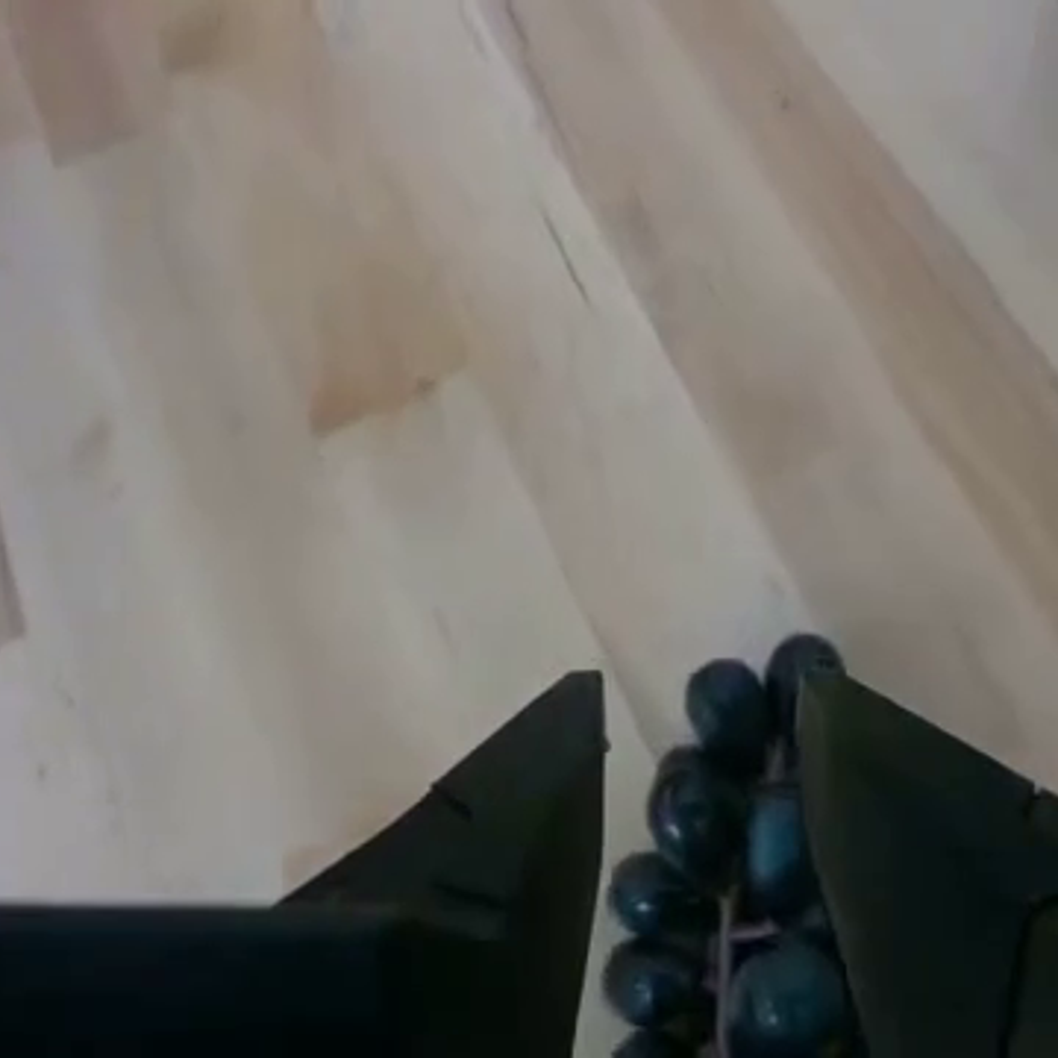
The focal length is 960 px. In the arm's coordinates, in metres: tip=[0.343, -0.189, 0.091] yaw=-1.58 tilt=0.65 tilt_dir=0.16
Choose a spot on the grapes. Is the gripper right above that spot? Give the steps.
Grapes: pixel (727, 839)
Going straight down, the gripper lands at: (727, 756)
Error right in the picture ≈ 0.000 m
Error up in the picture ≈ -0.016 m
Picture right, in the arm's axes = (cos(yaw), sin(yaw)) = (cos(-1.58), sin(-1.58)) = (-0.009, -1.000)
Picture up, in the arm's axes = (-sin(yaw), cos(yaw)) = (1.000, -0.009)
Move = error right · picture right + error up · picture up = 0.000 · (-0.009, -1.000) + (-0.016) · (1.000, -0.009) = (-0.016, 0.000) m
Target = tip + move = (0.343, -0.189) + (-0.016, 0.000) = (0.327, -0.189) m
Length of the move = √((-0.016)² + 0.000²) = 0.016 m
Lined up (within 0.02 m)? 0.016 < 0.02, so yes
